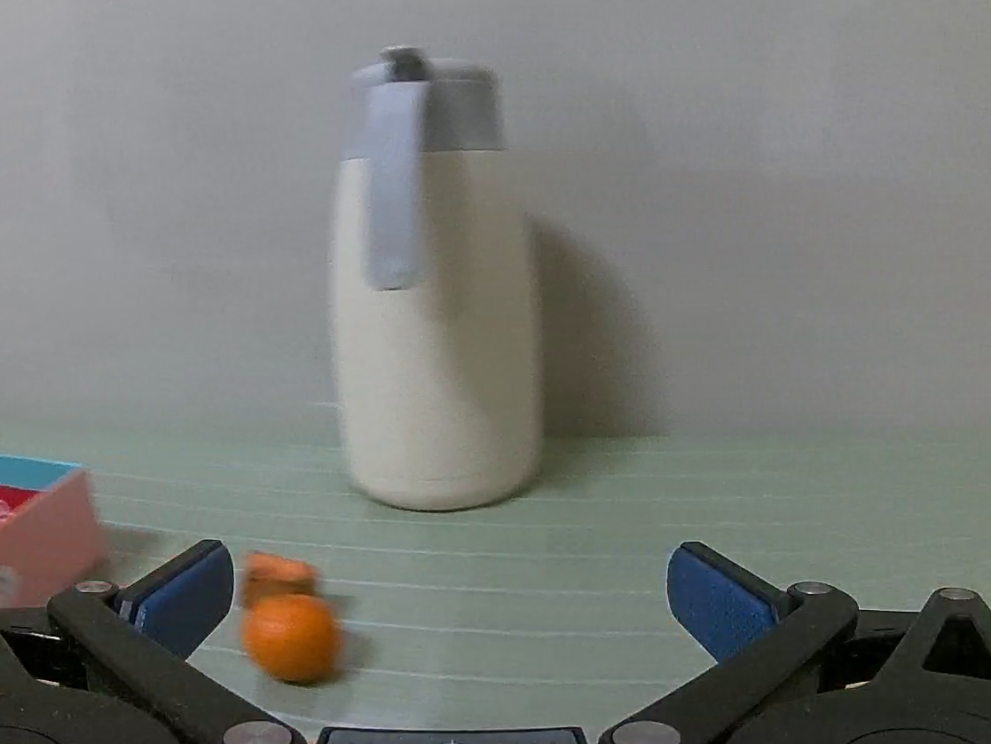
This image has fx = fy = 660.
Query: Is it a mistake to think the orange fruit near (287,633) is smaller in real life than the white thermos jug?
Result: No
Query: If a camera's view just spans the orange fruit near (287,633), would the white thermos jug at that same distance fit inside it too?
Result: No
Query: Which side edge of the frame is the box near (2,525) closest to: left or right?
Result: Left
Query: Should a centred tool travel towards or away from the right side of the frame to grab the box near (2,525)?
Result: Away from
